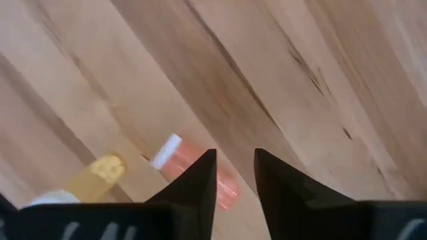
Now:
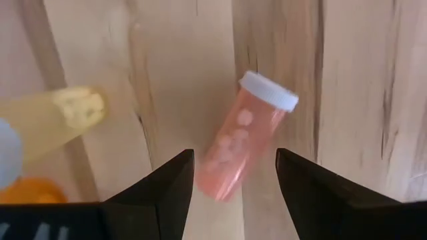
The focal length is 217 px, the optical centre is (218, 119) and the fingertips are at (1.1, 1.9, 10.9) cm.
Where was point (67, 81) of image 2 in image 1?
[96, 157]
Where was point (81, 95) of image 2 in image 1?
[104, 161]
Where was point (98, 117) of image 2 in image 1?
[121, 169]
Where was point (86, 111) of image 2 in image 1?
[111, 169]
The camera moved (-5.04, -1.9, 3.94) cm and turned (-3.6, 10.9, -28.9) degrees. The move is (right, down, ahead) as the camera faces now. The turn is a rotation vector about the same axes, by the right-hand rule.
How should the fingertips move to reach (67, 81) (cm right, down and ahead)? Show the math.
In image 1: (96, 157)
Lens distortion: small
Without the rotation = (96, 157) rotated by (3.6, -10.9, 28.9) degrees = (36, 64)
Parallax in x = 36 − 67 = -31 px
Pixels from centre = 36 − 218 = -182 px
Depth = (focal length × move right − pixels from centre × move ahead) ÷ parallax = (217 × (-5.04) − (-182) × 3.94) ÷ (-31) = (-1093.68 − (-717.08)) ÷ (-31) = -376.6 ÷ (-31) = 12.1 cm
Right of the camera = (x − centre x) × depth ÷ focal length = (67 − 218) × 12.1 ÷ 217 = -8.4 cm
Down from the camera = (y − centre y) × depth ÷ focal length = (81 − 119) × 12.1 ÷ 217 = -2.1 cm
Offset = (right, down, depth) − fingertips = (-8.4, -2.1, 12.1) − (1.1, 1.9, 10.9) = (-9.5, -4.0, 1.2) cm
Is that point where the fingertips would close? no
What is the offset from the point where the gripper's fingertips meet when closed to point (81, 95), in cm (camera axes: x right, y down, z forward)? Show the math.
In image 1: (104, 161)
Lens distortion: small
Without the rotation = (104, 161) rotated by (3.6, -10.9, 28.9) degrees = (43, 73)
Parallax in x = 43 − 81 = -38 px
Pixels from centre = 43 − 218 = -175 px
Depth = (focal length × move right − pixels from centre × move ahead) ÷ parallax = (217 × (-5.04) − (-175) × 3.94) ÷ (-38) = (-1093.68 − (-689.5)) ÷ (-38) = -404.18 ÷ (-38) = 10.6 cm
Right of the camera = (x − centre x) × depth ÷ focal length = (81 − 218) × 10.6 ÷ 217 = -6.7 cm
Down from the camera = (y − centre y) × depth ÷ focal length = (95 − 119) × 10.6 ÷ 217 = -1.2 cm
Offset = (right, down, depth) − fingertips = (-6.7, -1.2, 10.6) − (1.1, 1.9, 10.9) = (-7.8, -3.1, -0.3) cm
Is that point where the fingertips would close? no
